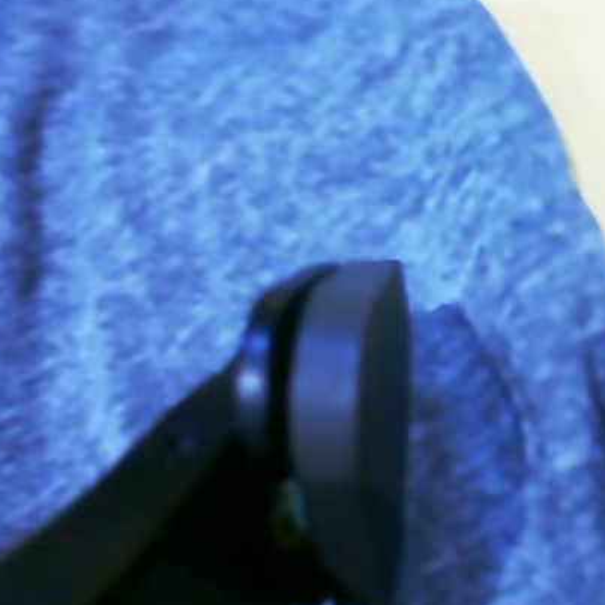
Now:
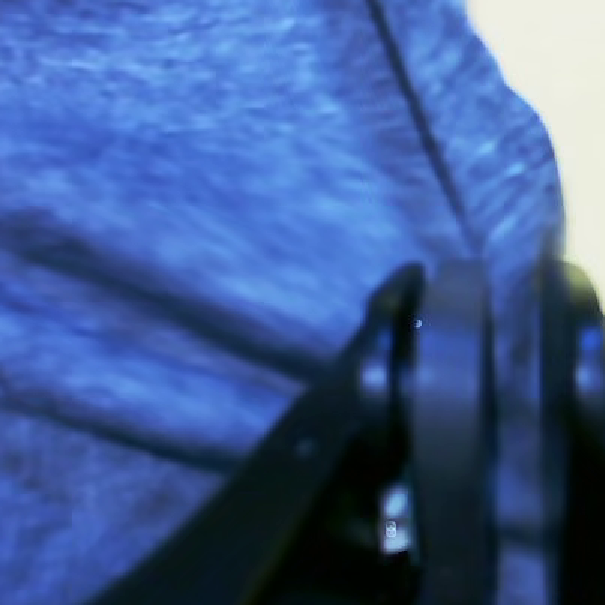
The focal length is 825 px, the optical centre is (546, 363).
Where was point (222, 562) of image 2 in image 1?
on the gripper
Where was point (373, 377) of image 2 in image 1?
on the gripper
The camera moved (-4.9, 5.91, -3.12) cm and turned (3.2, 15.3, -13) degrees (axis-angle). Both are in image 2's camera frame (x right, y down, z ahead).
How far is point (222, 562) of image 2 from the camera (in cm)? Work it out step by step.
In image 1: it moves with the camera, so can't triangulate
Estimated depth ≈ 6.8 cm
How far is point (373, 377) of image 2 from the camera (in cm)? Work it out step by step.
In image 1: it moves with the camera, so can't triangulate
Estimated depth ≈ 9.2 cm
